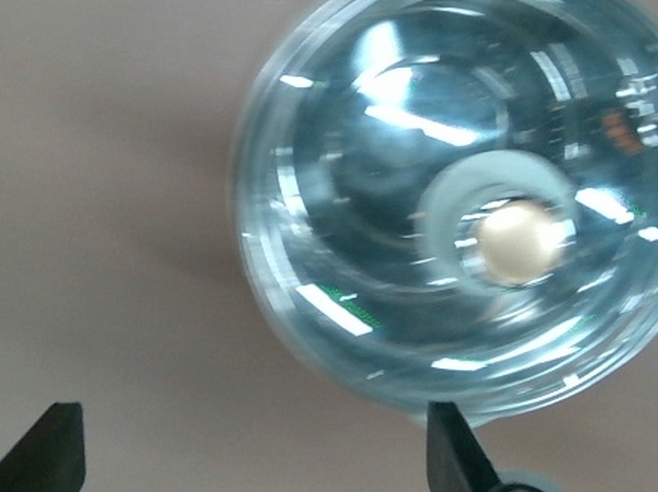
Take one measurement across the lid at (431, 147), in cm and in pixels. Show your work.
Real size ≈ 26.7 cm
Endpoints: (299, 23), (644, 348)
Apparent size = sqrt((644 - 299)^2 + (348 - 23)^2) = 474 px
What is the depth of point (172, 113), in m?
0.420
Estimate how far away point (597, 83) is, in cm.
32.2
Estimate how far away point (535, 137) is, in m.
0.364
